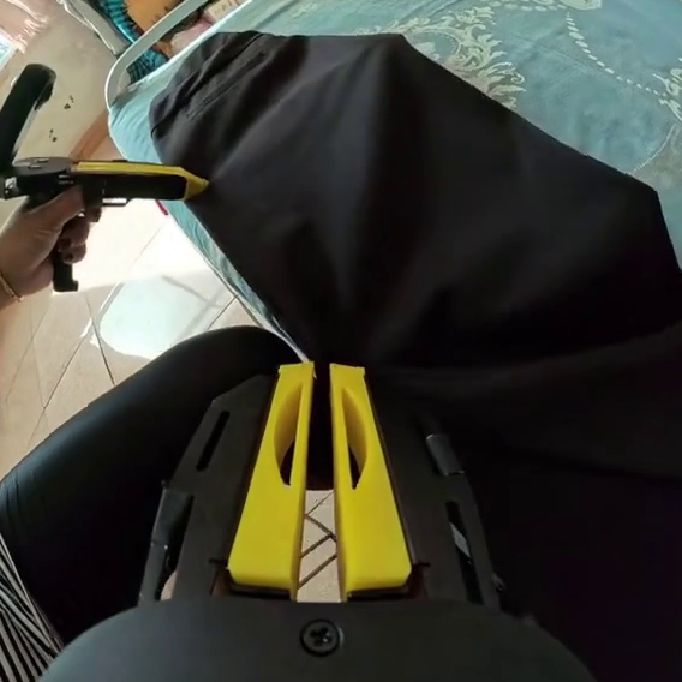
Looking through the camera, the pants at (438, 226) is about 1 ft away.
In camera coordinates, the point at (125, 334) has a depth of 5 ft.
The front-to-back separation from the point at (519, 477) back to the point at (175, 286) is 4 ft.
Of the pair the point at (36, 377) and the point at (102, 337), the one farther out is the point at (36, 377).
